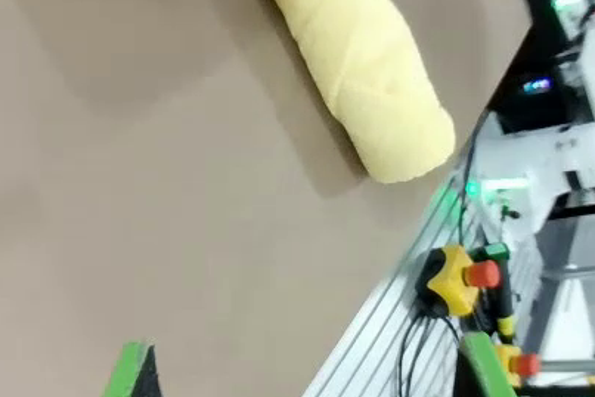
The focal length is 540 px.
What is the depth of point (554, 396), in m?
0.634
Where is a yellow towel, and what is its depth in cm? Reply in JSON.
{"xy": [353, 39], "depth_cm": 37.4}
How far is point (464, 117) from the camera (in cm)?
60.7
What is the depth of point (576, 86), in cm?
271.5
